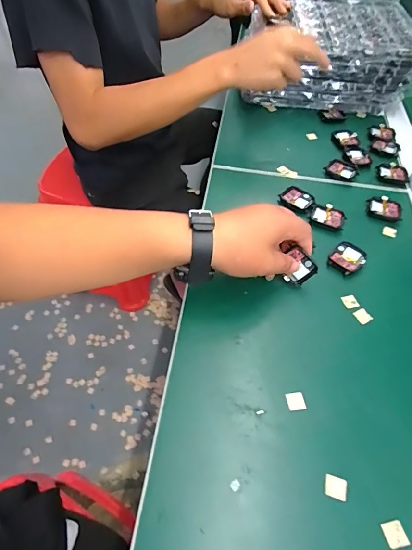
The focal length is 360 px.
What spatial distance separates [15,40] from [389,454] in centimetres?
68.2

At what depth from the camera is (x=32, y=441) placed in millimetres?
968

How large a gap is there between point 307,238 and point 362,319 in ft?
0.37

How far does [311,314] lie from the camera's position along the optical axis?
412mm

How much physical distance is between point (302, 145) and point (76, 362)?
0.88m

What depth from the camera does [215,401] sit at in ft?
1.15

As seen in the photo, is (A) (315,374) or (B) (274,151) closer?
(A) (315,374)

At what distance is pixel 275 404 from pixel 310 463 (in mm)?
54

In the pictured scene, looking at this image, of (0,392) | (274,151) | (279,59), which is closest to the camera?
(279,59)

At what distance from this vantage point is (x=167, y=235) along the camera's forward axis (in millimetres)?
335

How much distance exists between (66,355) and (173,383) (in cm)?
85.4

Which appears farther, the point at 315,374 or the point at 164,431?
the point at 315,374

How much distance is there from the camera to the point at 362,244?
1.563 ft

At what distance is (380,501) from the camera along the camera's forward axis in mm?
310

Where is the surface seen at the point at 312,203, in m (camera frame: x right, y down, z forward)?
(0.149, -0.100, 0.506)

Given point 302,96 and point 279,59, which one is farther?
point 302,96

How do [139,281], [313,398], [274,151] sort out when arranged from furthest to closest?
[139,281]
[274,151]
[313,398]

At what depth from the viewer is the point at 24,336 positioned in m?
1.13

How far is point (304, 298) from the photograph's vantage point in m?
0.42

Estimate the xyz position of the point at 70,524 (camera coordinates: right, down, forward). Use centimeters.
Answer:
(-17.0, 31.2, 45.9)

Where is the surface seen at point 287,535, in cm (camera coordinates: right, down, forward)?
(6.3, 20.2, 29.1)

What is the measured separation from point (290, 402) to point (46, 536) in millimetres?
315

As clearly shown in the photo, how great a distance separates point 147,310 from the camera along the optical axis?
1215 mm
